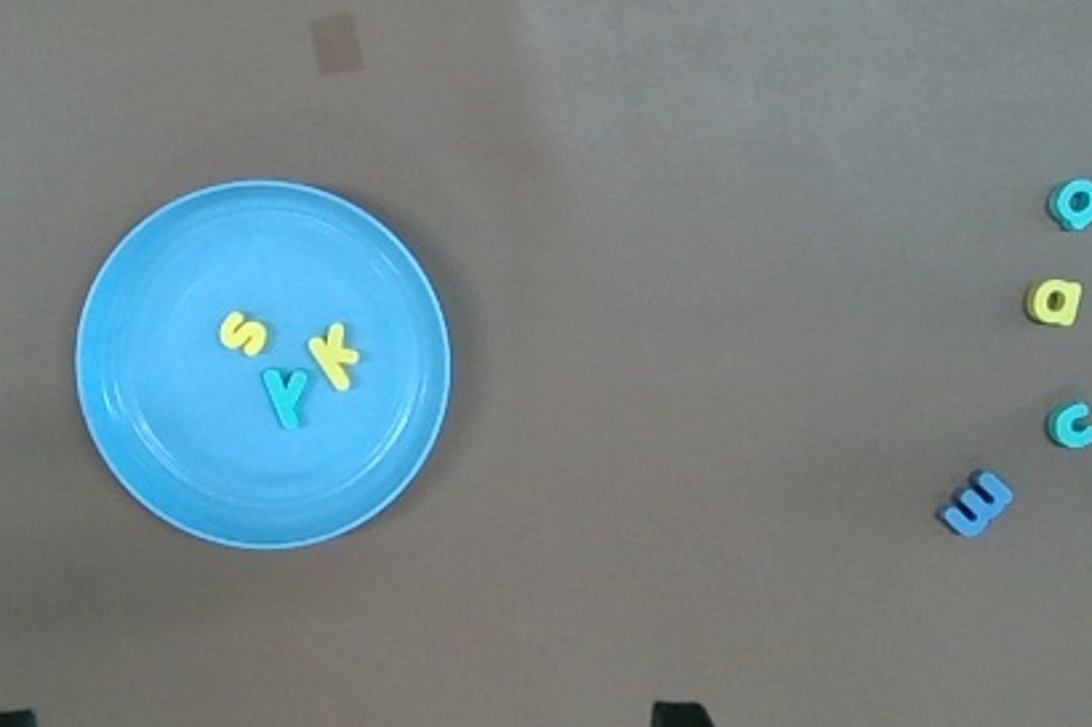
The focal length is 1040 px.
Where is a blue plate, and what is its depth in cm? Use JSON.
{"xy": [190, 454], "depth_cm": 56.8}
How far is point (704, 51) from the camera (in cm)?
55.2
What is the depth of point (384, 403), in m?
0.565
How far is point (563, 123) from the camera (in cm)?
55.6
